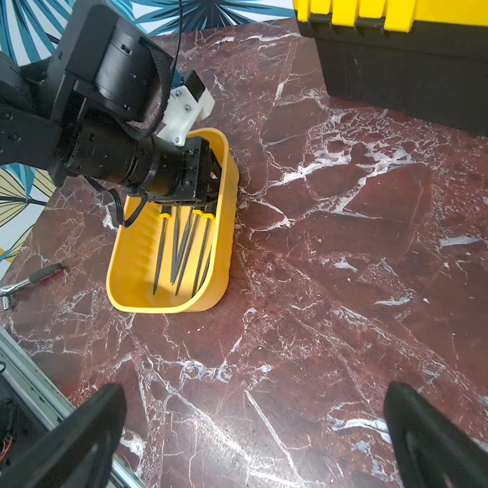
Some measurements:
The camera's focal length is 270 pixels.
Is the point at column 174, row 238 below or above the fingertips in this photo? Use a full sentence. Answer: The point at column 174, row 238 appears above the fingertips in the photo.
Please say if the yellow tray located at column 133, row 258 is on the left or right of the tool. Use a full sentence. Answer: To grasp the yellow tray located at column 133, row 258, the jaws have to slide left.
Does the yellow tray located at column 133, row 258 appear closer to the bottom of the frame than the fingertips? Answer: No.
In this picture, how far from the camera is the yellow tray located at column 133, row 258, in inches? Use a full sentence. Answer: The camera sees the yellow tray located at column 133, row 258 at a depth of 15.9 inches.
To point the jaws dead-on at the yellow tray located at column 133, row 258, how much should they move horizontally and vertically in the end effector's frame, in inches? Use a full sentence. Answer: To center the yellow tray located at column 133, row 258 on the tool axis, the gripper moves 7.0 inches to the left and 4.5 inches down.
